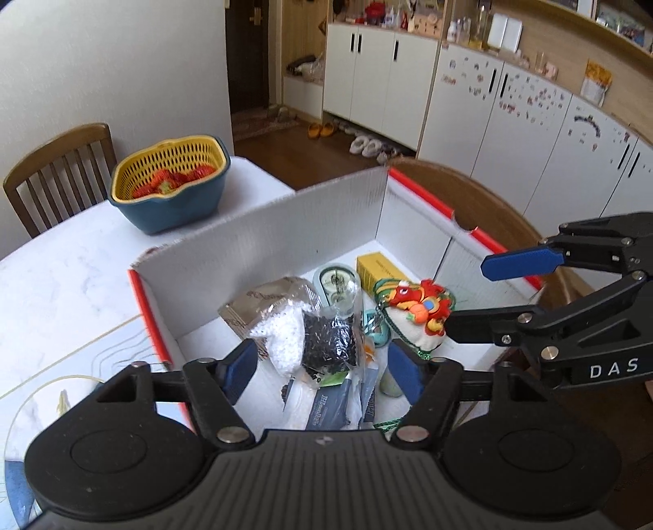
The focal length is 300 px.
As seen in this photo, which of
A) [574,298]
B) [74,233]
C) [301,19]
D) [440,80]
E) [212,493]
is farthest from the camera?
[301,19]

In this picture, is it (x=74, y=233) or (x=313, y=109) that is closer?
(x=74, y=233)

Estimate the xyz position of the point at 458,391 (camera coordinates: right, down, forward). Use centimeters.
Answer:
(4.0, 3.6, 8.0)

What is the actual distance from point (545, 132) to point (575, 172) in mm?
261

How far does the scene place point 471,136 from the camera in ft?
5.055

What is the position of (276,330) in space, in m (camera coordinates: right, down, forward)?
(-0.037, 0.047, 0.239)

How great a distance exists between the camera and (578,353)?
78mm

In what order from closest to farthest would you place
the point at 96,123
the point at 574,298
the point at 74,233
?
the point at 574,298, the point at 74,233, the point at 96,123

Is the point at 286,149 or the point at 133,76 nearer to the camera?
the point at 133,76

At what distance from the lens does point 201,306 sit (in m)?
0.283

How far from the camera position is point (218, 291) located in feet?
0.940

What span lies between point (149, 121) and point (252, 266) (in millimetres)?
1059

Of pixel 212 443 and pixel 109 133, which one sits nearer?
pixel 212 443

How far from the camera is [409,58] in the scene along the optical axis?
155.3cm

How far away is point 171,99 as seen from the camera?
0.950m

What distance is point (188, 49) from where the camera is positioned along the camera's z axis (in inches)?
33.45

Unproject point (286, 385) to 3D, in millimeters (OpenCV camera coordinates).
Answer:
(-32, 99, 253)

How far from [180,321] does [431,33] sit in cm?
217.3

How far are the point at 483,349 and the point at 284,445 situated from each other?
0.304 meters

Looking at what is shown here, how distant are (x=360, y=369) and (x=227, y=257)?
15.3 centimetres

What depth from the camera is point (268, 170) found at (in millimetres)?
2018

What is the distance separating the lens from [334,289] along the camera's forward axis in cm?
32.1

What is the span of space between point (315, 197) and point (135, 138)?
1.072 metres
